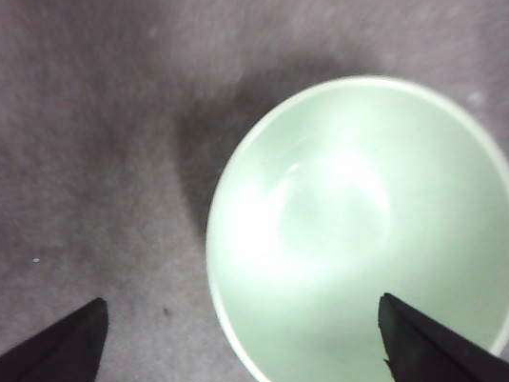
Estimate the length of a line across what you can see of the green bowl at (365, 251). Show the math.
Actual size ≈ 14.0 cm
Opposite edges: (233, 348), (498, 146)
Apparent size = √((498 − 233)² + (348 − 146)²) = 333 px
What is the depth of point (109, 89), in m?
0.207
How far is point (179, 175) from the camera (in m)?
0.212
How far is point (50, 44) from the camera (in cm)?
20.2
